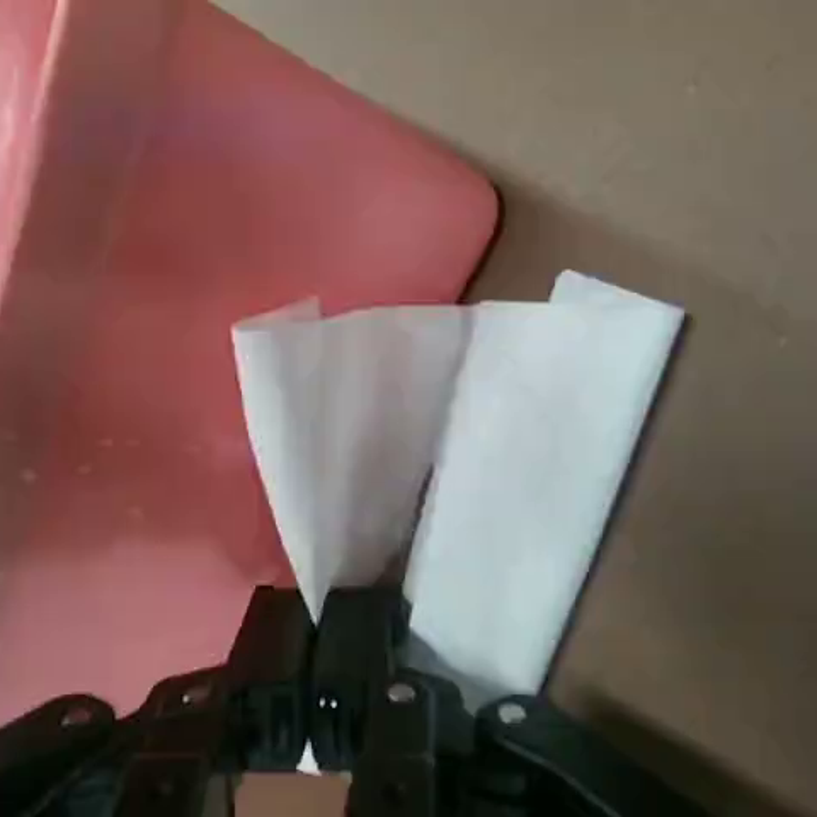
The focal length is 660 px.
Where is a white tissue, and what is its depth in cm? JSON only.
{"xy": [521, 400], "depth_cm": 14.4}
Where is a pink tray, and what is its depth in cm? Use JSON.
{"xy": [162, 182], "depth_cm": 11.2}
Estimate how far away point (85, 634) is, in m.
0.167
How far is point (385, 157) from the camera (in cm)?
13.3
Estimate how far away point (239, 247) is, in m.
0.127
